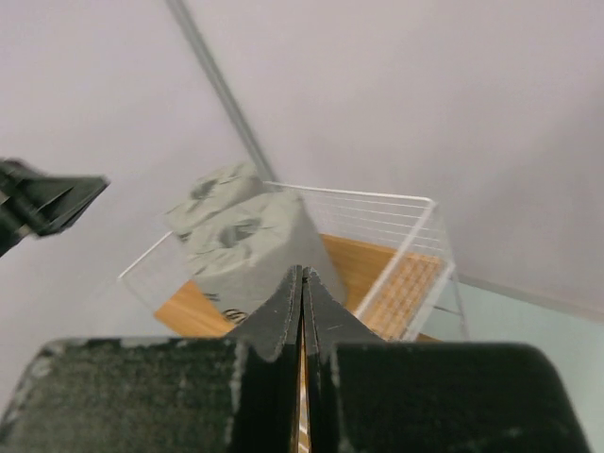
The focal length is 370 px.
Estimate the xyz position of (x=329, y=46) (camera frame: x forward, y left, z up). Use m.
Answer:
(0.660, -0.047, 0.322)

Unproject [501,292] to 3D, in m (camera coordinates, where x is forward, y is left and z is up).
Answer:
(0.764, -0.413, -0.135)

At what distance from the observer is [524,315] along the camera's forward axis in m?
0.709

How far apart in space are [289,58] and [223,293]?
1.974 ft

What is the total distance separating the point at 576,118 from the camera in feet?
1.552

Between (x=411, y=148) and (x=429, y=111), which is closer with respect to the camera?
(x=429, y=111)

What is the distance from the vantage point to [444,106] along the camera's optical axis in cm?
58.5

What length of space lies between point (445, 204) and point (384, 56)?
0.301 metres

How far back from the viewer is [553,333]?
66.0 cm

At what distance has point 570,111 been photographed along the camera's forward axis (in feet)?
1.550

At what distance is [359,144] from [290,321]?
0.723m

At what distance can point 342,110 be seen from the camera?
0.742 meters

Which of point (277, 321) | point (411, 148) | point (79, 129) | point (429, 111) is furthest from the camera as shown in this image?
point (79, 129)

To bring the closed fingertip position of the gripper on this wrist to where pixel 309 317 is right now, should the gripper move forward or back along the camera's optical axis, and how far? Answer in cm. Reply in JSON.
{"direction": "back", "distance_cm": 5.6}

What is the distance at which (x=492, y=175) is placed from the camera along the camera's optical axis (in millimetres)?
609

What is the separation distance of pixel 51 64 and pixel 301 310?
861 mm

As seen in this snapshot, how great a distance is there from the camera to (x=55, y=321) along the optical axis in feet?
2.657

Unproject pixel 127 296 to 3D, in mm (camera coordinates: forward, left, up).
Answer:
(910, 432, -171)

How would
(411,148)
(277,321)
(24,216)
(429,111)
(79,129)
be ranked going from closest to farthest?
1. (277,321)
2. (24,216)
3. (429,111)
4. (411,148)
5. (79,129)

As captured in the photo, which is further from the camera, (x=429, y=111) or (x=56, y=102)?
(x=56, y=102)

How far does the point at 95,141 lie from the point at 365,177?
59.2 cm

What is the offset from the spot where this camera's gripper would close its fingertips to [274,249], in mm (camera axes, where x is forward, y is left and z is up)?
(125, 20, 0)

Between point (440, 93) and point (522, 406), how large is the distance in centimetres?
62.2

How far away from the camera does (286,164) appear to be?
101.3 centimetres

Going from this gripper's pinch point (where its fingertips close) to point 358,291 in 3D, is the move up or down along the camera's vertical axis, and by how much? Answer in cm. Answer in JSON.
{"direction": "down", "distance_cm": 4.5}

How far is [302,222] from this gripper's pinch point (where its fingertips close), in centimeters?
14.6

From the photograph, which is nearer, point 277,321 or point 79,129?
point 277,321
